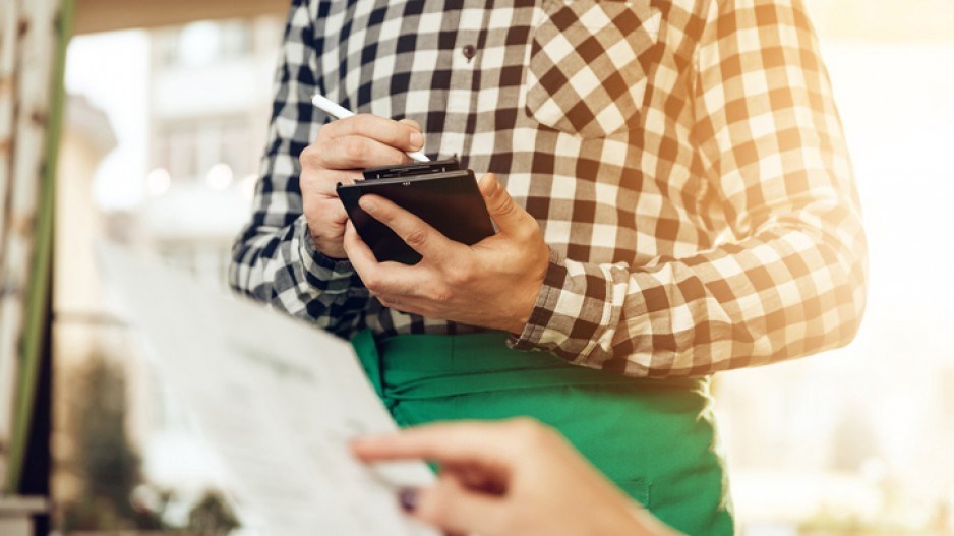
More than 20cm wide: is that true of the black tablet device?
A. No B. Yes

A

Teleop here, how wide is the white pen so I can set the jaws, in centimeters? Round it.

1cm

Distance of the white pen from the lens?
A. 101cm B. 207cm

A

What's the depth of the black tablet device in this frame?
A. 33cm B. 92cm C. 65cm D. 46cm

B

